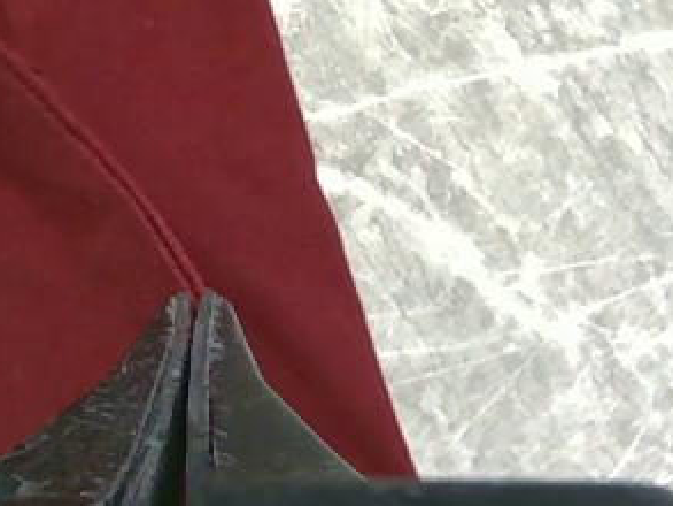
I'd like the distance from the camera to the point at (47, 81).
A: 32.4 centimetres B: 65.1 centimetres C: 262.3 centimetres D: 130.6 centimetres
A
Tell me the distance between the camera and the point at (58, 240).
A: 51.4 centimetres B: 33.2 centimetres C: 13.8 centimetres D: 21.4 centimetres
B
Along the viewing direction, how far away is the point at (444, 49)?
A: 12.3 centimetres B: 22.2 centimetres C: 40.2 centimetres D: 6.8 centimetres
C
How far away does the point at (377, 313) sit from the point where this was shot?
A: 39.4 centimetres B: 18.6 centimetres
A
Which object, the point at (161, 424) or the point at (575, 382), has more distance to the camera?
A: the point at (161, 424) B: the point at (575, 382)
B
